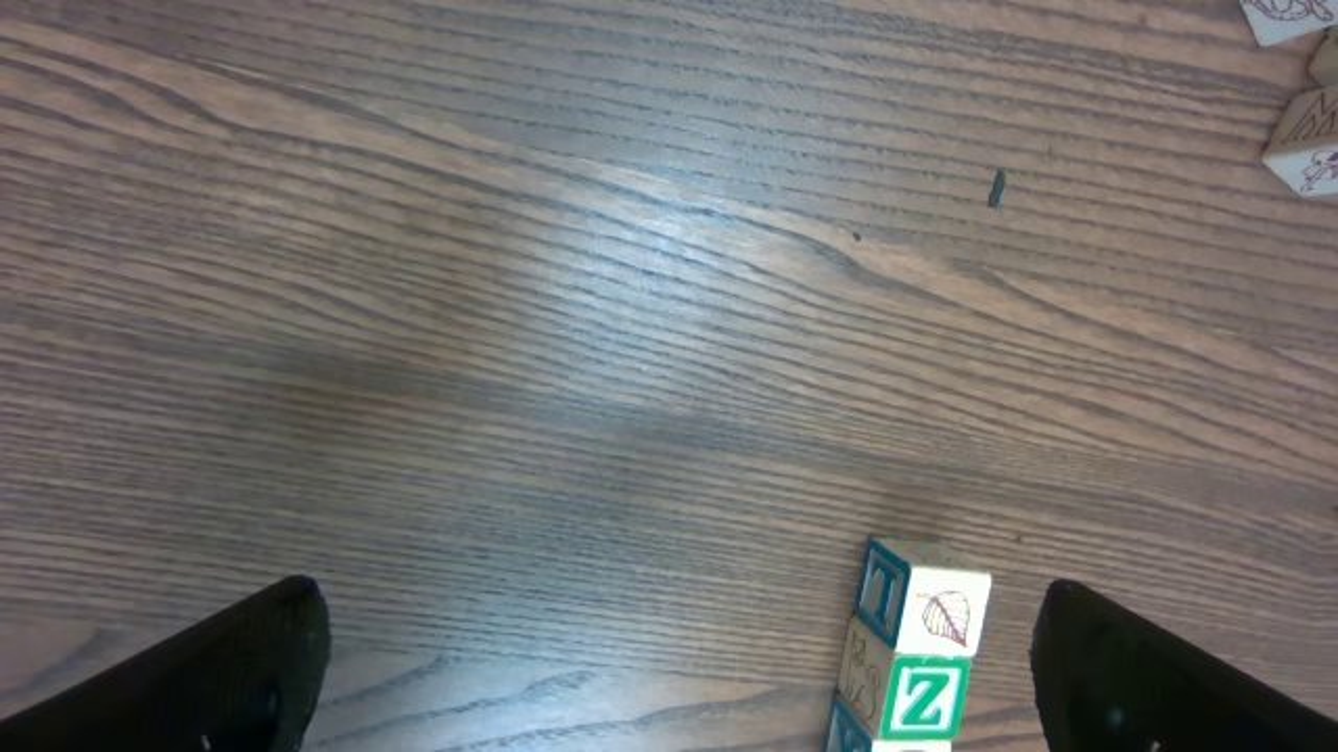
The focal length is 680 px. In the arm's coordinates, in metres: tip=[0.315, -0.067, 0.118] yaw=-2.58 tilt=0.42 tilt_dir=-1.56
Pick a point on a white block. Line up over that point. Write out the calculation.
White block: at (1303, 147)
Where the gripper would land: (578, 441)
Offset right in the image: about 0.268 m
Offset up in the image: about 0.104 m
Image right, in the arm's axes = (cos(yaw), sin(yaw)) = (cos(-2.58), sin(-2.58)) = (-0.846, -0.533)
Image up, in the arm's axes = (-sin(yaw), cos(yaw)) = (0.533, -0.846)
Move = offset right * image right + offset up * image up = 0.268 * (-0.846, -0.533) + 0.104 * (0.533, -0.846) = (-0.171, -0.231) m
Target = tip + move = (0.315, -0.067) + (-0.171, -0.231) = (0.144, -0.298) m
Distance to move = sqrt((-0.171)^2 + (-0.231)^2) = 0.287 m
Lined up before the move (within 0.02 m)? 0.287 >= 0.02, so no
